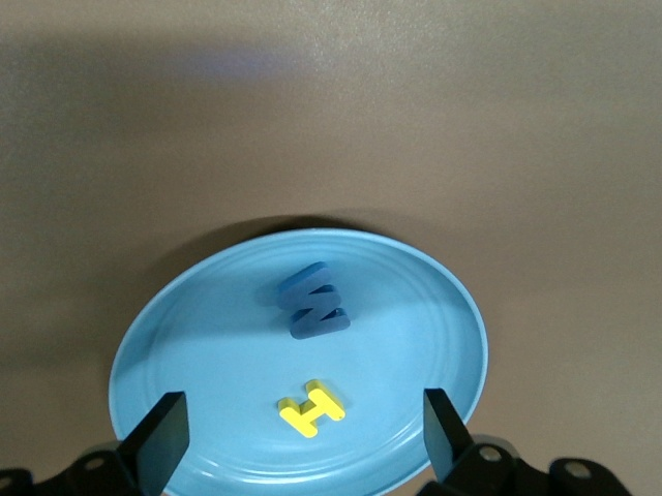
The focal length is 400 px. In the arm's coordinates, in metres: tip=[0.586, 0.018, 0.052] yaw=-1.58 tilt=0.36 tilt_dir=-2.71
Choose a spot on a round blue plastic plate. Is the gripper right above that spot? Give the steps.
Round blue plastic plate: at (212, 340)
Going straight down, the gripper lands at: (296, 326)
Error right in the image ≈ -0.043 m
Error up in the image ≈ -0.006 m
Image right, in the arm's axes = (cos(yaw), sin(yaw)) = (cos(-1.58), sin(-1.58)) = (-0.009, -1.000)
Image up, in the arm's axes = (-sin(yaw), cos(yaw)) = (1.000, -0.009)
Move = error right · image right + error up · image up = -0.043 · (-0.009, -1.000) + (-0.006) · (1.000, -0.009) = (-0.006, 0.043) m
Target = tip + move = (0.586, 0.018) + (-0.006, 0.043) = (0.580, 0.061) m
Distance to move = √((-0.006)² + 0.043²) = 0.043 m
Lined up (within 0.02 m)? 0.043 ≥ 0.02, so no
